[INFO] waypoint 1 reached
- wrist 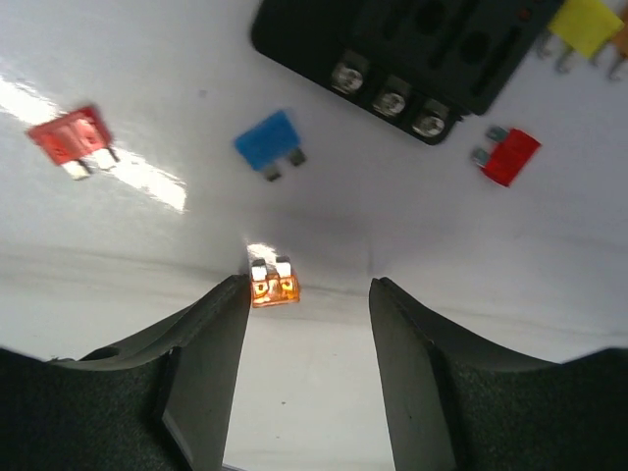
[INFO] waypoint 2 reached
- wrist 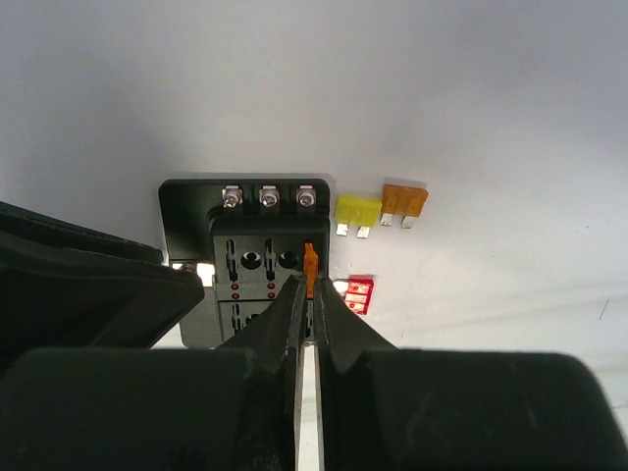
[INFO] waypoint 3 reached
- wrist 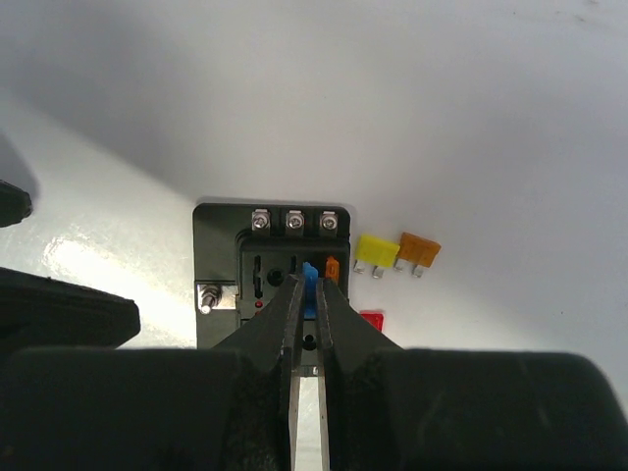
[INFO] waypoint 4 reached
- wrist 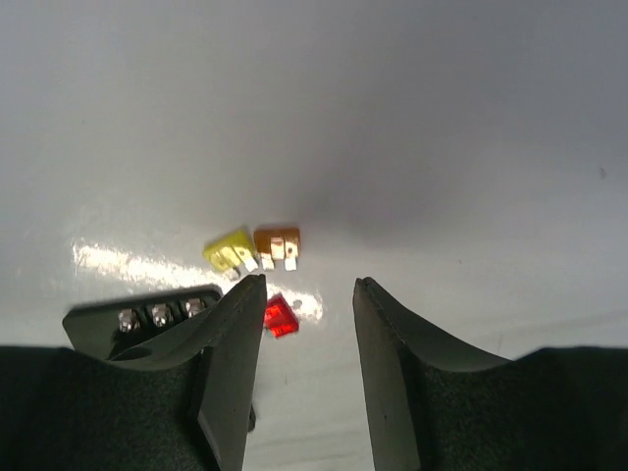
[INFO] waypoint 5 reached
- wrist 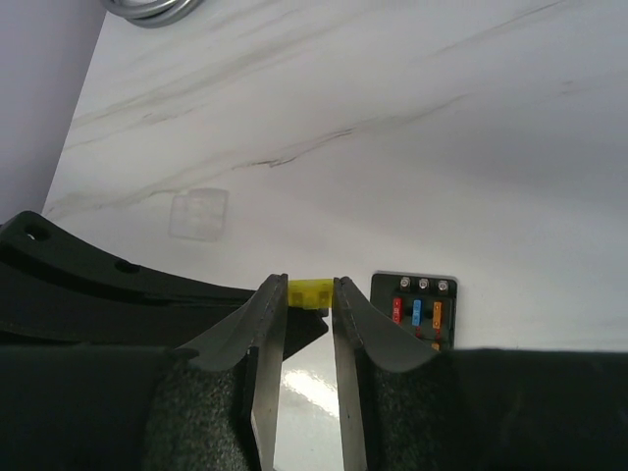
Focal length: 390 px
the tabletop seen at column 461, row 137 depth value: 32 cm.
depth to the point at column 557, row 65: 29 cm.
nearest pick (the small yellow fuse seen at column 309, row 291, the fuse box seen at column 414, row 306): The small yellow fuse.
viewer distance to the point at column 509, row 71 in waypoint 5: 31 cm.
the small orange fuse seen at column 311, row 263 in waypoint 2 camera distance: 15 cm.
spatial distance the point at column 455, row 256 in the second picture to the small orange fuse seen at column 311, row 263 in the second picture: 8 cm.
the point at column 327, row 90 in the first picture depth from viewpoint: 12 cm.
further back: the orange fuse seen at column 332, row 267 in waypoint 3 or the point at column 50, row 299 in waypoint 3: The orange fuse seen at column 332, row 267 in waypoint 3.
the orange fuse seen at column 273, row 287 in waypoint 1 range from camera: 15 cm.
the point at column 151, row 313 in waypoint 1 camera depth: 15 cm.
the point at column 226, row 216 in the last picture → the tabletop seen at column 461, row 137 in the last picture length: 25 cm.
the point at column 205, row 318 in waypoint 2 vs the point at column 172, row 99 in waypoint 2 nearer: The point at column 172, row 99 in waypoint 2.
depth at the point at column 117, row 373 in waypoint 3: 3 cm.
